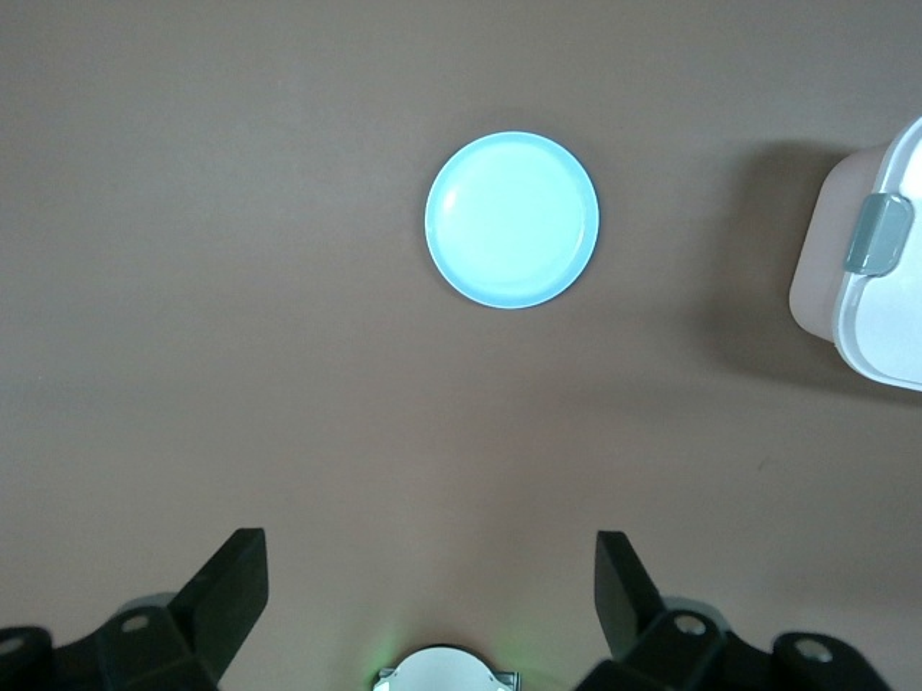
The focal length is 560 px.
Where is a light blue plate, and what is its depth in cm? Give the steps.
Location: (513, 205)
Edges: (512, 133), (512, 307)
Span in pixels = 307 - 133 = 174 px
Physical span ≈ 18.4 cm
Distance from the camera = focal length · physical span / span in pixels = 560 · 18.4 / 174 = 59.2 cm
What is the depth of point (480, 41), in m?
0.577
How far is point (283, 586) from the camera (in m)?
0.725
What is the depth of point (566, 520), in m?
0.687
